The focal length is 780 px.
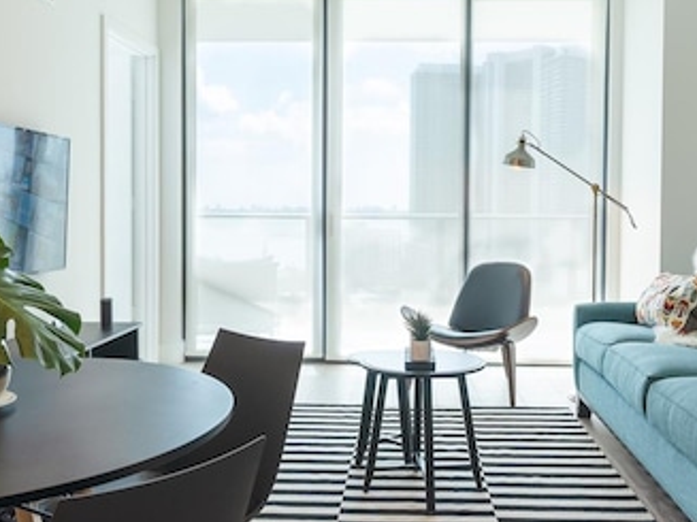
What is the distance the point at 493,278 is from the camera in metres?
4.98

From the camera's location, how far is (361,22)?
563 centimetres

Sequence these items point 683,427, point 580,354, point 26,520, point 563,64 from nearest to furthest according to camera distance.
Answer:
1. point 26,520
2. point 683,427
3. point 580,354
4. point 563,64

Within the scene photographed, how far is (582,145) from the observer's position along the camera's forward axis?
559 cm

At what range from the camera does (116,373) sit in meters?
1.95

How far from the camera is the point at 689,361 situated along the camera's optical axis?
321 cm

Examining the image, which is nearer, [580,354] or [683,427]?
[683,427]

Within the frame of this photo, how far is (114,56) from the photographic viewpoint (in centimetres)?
571

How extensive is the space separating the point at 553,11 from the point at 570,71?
0.45 meters

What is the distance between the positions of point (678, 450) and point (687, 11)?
2986 mm

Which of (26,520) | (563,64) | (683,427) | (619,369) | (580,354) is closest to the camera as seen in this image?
(26,520)

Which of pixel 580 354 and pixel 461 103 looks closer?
pixel 580 354

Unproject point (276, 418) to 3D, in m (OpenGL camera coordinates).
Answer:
(-0.18, -0.40, -2.03)

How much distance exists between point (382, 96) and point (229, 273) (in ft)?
5.68

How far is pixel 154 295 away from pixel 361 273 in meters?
1.51

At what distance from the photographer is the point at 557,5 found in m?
5.54

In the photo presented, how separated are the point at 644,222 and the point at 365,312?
2064mm

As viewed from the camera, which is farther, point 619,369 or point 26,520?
point 619,369

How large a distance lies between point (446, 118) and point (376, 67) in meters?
0.64

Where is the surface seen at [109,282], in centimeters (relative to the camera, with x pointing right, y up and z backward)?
(-160, -14, -534)

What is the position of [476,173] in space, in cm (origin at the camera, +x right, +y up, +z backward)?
(94, 64, -566)

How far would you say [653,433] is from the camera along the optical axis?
9.62ft

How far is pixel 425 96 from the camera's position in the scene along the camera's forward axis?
223 inches
